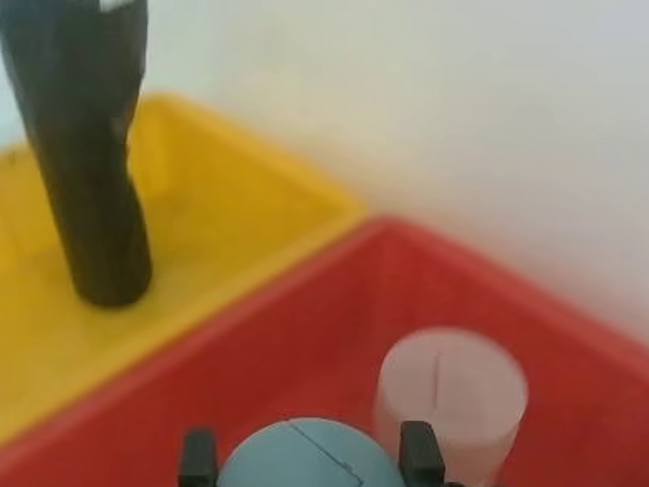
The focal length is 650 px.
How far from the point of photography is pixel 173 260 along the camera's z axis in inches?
16.10

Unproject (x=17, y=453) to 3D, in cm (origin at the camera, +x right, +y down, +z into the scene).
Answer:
(-10.8, 7.4, 21.6)

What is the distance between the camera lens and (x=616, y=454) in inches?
11.03

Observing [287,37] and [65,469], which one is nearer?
[65,469]

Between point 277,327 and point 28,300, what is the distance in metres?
0.169

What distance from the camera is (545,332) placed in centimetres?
28.7

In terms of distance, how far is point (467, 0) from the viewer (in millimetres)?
323

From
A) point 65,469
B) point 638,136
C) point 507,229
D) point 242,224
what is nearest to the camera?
point 65,469

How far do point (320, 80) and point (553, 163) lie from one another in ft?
0.528

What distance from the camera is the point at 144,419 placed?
25.3 cm

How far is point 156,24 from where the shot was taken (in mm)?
517

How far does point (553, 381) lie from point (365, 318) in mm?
101

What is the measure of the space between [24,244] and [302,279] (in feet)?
0.646

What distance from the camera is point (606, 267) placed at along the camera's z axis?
32.3 cm

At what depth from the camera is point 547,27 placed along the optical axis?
0.976ft

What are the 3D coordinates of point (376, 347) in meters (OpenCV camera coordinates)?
(0.028, 0.057, 0.353)

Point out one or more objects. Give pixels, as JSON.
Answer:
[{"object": "pale translucent cylinder", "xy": [447, 393]}]

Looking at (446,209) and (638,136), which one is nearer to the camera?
(638,136)
